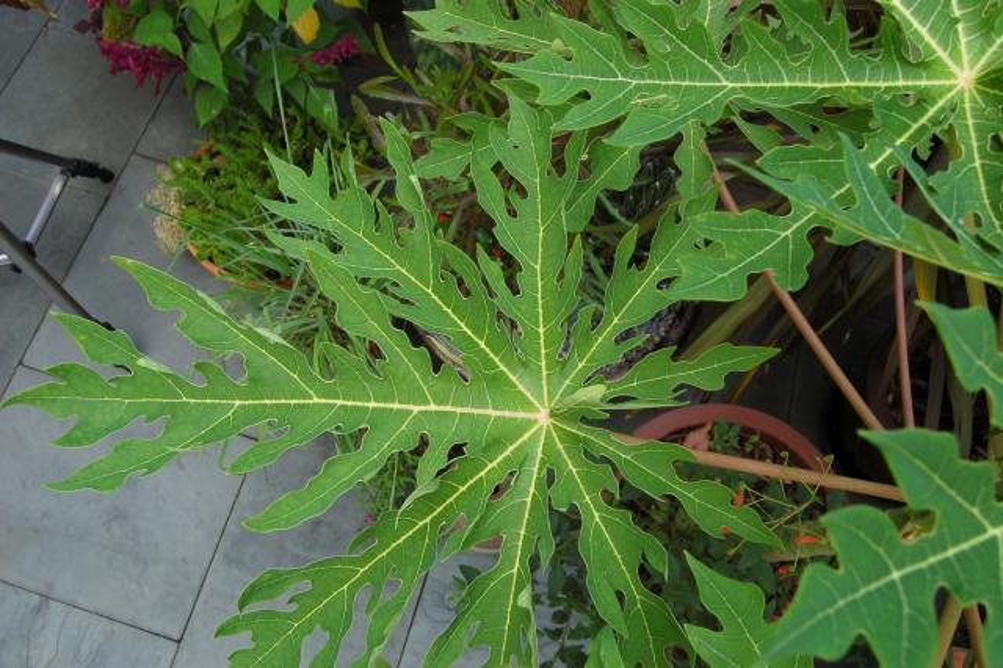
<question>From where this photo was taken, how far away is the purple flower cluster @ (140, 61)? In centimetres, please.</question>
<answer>243.4 centimetres.</answer>
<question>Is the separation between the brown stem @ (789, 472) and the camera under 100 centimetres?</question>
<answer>no</answer>
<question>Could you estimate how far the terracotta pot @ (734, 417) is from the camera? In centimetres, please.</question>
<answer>It's roughly 208.0 centimetres from the lens.</answer>
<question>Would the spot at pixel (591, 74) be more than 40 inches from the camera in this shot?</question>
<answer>yes</answer>
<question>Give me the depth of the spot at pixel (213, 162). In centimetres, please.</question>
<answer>I'd say 250.7 centimetres.</answer>
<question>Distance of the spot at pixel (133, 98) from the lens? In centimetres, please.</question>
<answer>Close to 287.4 centimetres.</answer>
